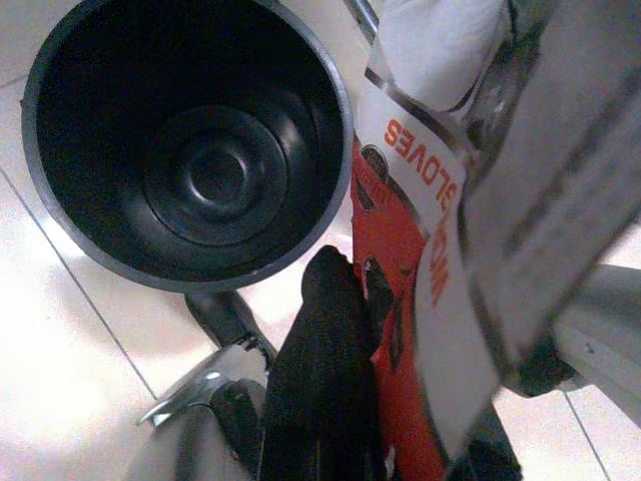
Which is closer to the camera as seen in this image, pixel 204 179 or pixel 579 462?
pixel 204 179

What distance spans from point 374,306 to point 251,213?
510 mm

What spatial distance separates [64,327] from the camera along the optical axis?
52.8 centimetres

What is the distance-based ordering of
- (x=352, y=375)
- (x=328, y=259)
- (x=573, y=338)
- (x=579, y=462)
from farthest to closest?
(x=579, y=462), (x=573, y=338), (x=328, y=259), (x=352, y=375)

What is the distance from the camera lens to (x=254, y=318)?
59.5cm

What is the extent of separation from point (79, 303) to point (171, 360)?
14.1 cm

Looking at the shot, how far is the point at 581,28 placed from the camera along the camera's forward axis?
0.040 m

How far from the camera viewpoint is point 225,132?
1.811ft

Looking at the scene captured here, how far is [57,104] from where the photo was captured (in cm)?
32.0

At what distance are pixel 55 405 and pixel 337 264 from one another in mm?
607

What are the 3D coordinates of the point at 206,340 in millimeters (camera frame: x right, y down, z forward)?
(-162, 139, 563)

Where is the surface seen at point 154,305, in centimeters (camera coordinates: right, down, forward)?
(-22.8, 8.8, 55.0)

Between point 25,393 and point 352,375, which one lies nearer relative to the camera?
point 352,375

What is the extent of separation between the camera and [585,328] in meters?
0.245

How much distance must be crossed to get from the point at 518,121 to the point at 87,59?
0.380 metres

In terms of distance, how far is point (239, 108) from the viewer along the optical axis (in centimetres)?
53.2

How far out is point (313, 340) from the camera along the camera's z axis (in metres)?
0.064

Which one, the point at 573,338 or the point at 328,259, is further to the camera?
the point at 573,338

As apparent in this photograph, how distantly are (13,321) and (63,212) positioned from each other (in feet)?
1.039

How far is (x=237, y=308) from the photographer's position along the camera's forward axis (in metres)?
0.560

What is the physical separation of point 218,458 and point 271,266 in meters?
0.172

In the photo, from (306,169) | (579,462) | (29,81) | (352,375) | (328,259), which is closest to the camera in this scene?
(352,375)

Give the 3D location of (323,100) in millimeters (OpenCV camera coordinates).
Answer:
(-1, -131, 384)
